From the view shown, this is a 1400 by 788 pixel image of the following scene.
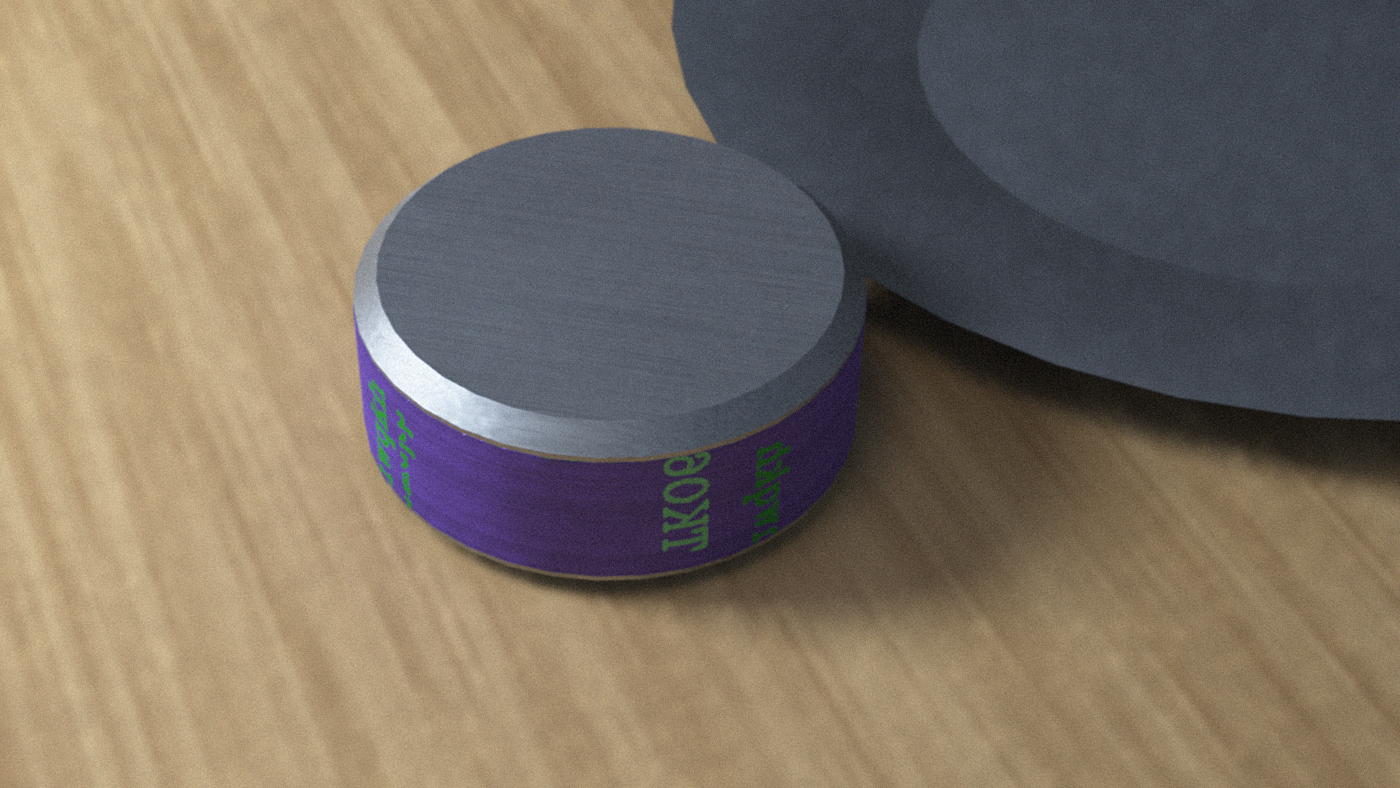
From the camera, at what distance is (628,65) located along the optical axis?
49.1 cm

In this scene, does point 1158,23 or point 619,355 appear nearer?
point 619,355

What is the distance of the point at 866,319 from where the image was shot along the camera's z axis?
0.431m

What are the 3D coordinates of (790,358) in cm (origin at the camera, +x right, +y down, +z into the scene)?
(1.4, -0.6, 36.9)

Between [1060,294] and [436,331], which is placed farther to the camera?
[1060,294]

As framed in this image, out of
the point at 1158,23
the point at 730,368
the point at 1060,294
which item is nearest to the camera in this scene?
the point at 730,368

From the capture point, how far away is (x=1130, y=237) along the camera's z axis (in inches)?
17.51

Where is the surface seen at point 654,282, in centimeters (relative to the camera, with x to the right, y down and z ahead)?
(-0.7, -1.8, 38.2)

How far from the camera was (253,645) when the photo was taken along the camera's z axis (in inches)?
14.50

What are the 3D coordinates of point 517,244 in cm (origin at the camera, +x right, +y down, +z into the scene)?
(-3.0, -2.5, 38.9)

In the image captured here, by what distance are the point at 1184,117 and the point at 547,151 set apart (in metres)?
0.142

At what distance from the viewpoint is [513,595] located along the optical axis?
0.378 metres

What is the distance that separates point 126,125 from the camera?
47.1 centimetres

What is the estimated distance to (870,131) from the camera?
0.458 m

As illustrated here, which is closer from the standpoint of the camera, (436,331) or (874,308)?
(436,331)

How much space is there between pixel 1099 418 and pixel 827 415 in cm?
6.1

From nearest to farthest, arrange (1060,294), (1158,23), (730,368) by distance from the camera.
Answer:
(730,368), (1060,294), (1158,23)

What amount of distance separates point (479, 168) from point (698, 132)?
8.0cm

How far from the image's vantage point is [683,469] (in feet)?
1.184

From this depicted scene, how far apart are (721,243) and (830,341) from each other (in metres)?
0.029

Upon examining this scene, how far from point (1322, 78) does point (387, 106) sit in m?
0.193

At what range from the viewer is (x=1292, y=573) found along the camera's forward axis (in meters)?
0.385

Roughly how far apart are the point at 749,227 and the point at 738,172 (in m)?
0.016
